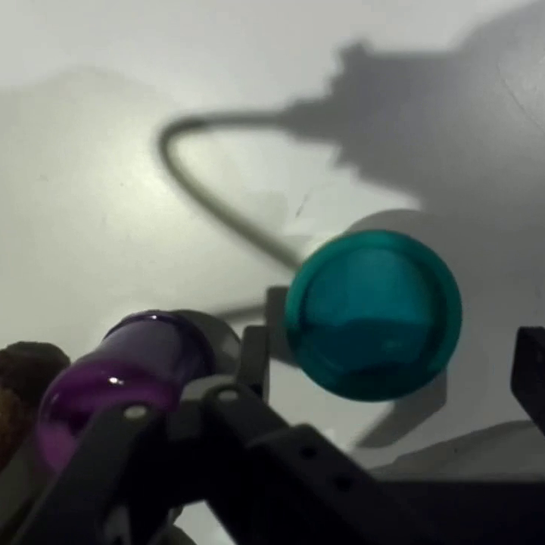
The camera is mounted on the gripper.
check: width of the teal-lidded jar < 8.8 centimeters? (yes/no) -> Yes.
